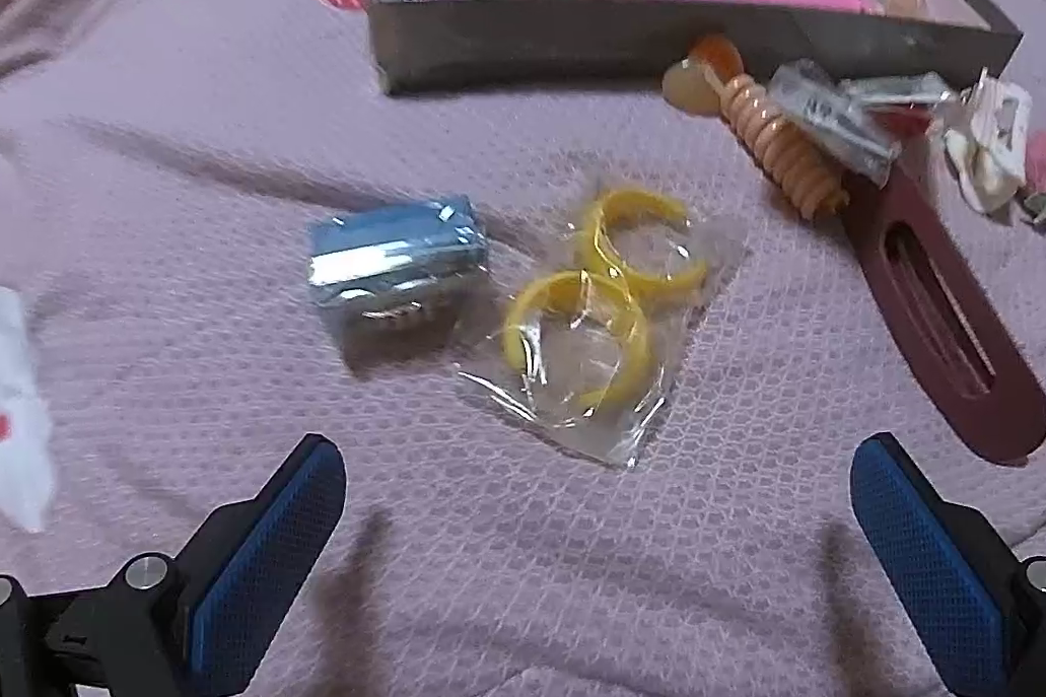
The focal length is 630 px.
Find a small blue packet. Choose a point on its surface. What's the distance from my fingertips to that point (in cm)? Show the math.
Where the fingertips would meet: at (592, 436), depth: about 13.1 cm
Small blue packet: at (394, 269), depth: about 14.2 cm
Ahead = object depth - fingertip depth = 14.2 - 13.1 = 1.1 cm
Right of the fingertips: about -4.7 cm
Down from the fingertips: about -3.6 cm
Total distance = sqrt(ahead^2 + right^2 + down^2) = sqrt(1.1^2 + (-4.7)^2 + (-3.6)^2) = 6.0 cm
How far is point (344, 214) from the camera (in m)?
0.17
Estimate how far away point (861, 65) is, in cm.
24.3
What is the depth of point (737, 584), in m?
0.13
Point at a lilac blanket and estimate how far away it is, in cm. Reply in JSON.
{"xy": [546, 685], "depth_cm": 11.4}
